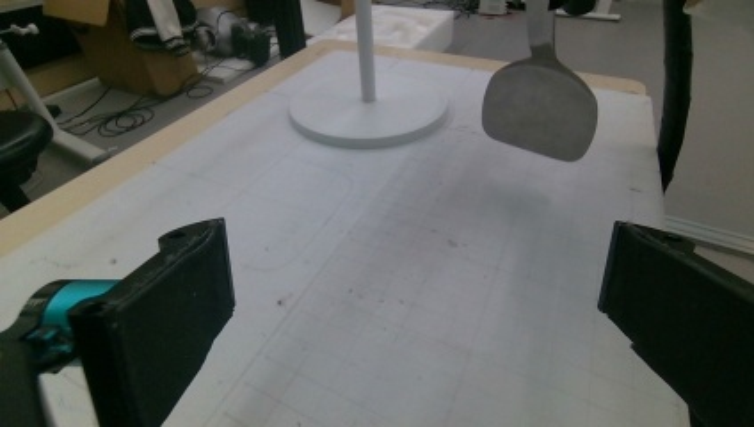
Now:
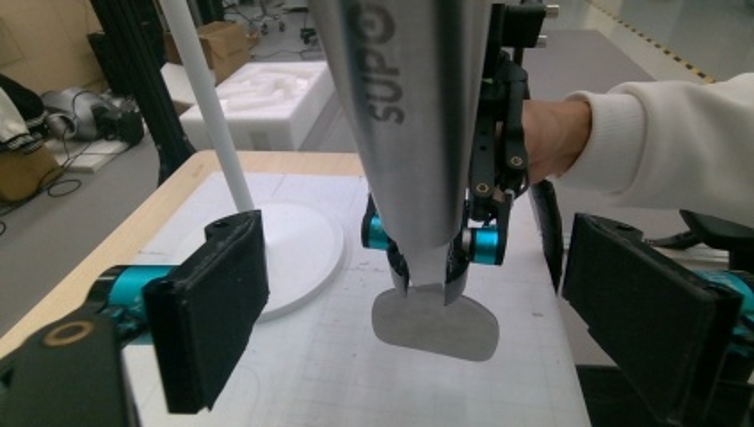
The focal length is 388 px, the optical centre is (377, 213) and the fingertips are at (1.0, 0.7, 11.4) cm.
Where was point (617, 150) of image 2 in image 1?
out of view
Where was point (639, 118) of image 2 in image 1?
out of view
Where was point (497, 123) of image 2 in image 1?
out of view
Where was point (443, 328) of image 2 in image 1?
[545, 121]
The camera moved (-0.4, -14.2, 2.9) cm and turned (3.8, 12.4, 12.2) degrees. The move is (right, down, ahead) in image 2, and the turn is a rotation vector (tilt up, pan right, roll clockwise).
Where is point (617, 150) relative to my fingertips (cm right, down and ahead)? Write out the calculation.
Match in image 1: out of view, so can't triangulate
Estimated depth ≈ 26.2 cm
Right of the camera ≈ 16.4 cm
Down from the camera ≈ -4.3 cm
From the fingertips = (right, down, depth) - fingertips = (16.4, -4.3, 26.2) - (1.0, 0.7, 11.4) = (15.4, -5.0, 14.8) cm
Between the fingers? no
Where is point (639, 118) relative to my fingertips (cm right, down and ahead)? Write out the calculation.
Match in image 1: out of view, so can't triangulate
Estimated depth ≈ 26.0 cm
Right of the camera ≈ 17.8 cm
Down from the camera ≈ -6.5 cm
From the fingertips = (right, down, depth) - fingertips = (17.8, -6.5, 26.0) - (1.0, 0.7, 11.4) = (16.8, -7.2, 14.6) cm
Between the fingers? no
